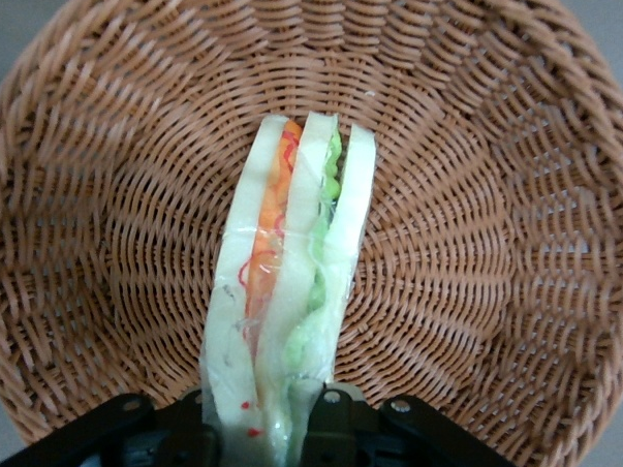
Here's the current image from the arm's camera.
### What's the camera's distance to point [456, 157] in inches?
8.0 in or so.

### Which is farther out, the sandwich seen at [287, 296] or point [211, 213]?
Point [211, 213], I'd say.

### How far is point [533, 220] from where the picture was taken in inches?
It's roughly 7.9 in from the lens.

### What's the additional depth of point [250, 175] compared with point [214, 422] in inches?
Approximately 1.8 in.

### If I'm looking through this camera, how far away is point [81, 174] in inches?
It's about 7.5 in away.

### Estimate how far from the lens point [79, 64] is. In inches, please.
I'd estimate 6.4 in.

